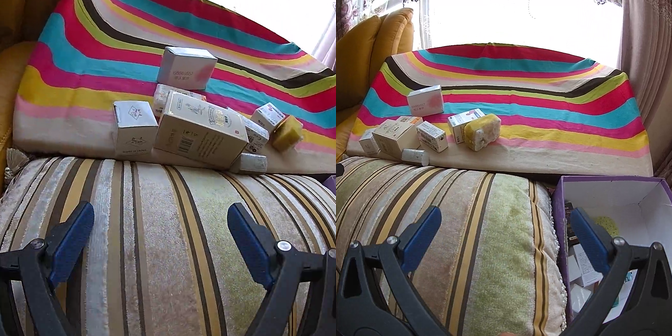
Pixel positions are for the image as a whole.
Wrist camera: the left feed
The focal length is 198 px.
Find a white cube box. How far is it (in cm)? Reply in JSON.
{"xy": [134, 127], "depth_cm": 18.2}
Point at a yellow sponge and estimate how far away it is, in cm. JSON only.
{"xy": [286, 133], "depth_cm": 26.0}
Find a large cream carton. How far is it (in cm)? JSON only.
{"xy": [200, 133], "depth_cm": 19.9}
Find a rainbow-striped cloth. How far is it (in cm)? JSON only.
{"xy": [106, 63], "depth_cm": 32.6}
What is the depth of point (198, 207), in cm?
14.9
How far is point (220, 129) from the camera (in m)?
0.196
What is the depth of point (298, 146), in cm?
32.0
